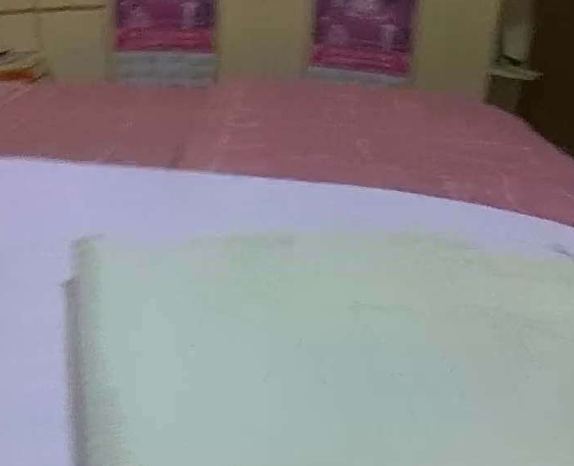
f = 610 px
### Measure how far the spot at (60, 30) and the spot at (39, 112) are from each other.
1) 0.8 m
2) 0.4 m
1

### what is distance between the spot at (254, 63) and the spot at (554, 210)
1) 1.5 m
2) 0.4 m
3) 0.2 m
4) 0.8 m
1

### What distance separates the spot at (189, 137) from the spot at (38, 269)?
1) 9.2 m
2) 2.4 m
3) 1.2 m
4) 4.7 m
3

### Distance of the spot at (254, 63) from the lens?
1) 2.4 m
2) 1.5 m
1

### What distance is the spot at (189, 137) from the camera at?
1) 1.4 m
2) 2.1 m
1

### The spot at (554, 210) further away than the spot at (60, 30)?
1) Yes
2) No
2

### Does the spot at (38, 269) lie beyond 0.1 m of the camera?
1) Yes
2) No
1

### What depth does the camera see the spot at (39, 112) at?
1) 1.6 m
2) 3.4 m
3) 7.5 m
1

